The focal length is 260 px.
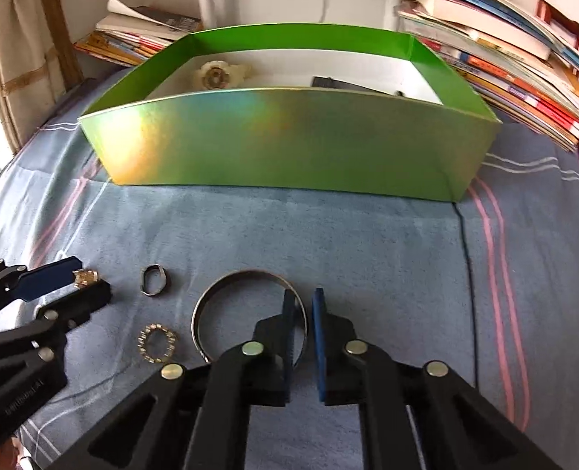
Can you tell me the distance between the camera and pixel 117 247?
155 millimetres

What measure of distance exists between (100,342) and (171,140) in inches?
5.21

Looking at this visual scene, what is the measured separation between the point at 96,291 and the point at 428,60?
325 mm

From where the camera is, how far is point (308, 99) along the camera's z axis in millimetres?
115

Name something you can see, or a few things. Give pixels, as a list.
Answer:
- silver bangle (239, 277)

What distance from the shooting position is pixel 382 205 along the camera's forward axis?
0.164 meters

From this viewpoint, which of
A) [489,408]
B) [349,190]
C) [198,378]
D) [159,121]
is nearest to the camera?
[489,408]

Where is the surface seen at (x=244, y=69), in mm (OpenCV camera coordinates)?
(-58, -205, 275)

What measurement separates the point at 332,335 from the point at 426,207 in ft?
0.398

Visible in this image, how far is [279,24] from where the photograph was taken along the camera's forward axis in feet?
0.743

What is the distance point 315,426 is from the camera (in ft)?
0.314

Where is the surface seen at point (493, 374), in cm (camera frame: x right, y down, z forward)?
(11.1, 7.9, 9.6)

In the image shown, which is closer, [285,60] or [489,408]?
[489,408]

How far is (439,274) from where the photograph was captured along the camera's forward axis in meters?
0.134

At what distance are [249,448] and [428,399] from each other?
87mm

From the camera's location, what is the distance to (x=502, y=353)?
0.333 ft

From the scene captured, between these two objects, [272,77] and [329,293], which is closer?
[329,293]

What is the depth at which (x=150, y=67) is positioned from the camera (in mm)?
192
